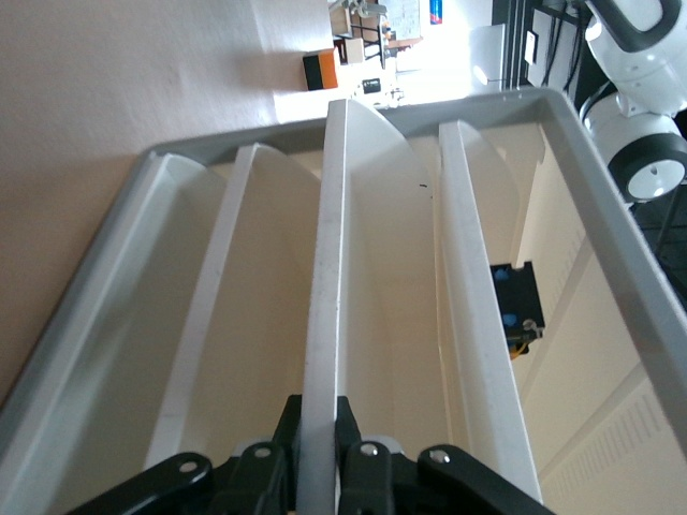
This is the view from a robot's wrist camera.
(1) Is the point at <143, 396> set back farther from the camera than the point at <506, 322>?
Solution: yes
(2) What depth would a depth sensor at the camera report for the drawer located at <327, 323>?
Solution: 16.2 cm
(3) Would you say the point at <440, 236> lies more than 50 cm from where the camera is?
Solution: no
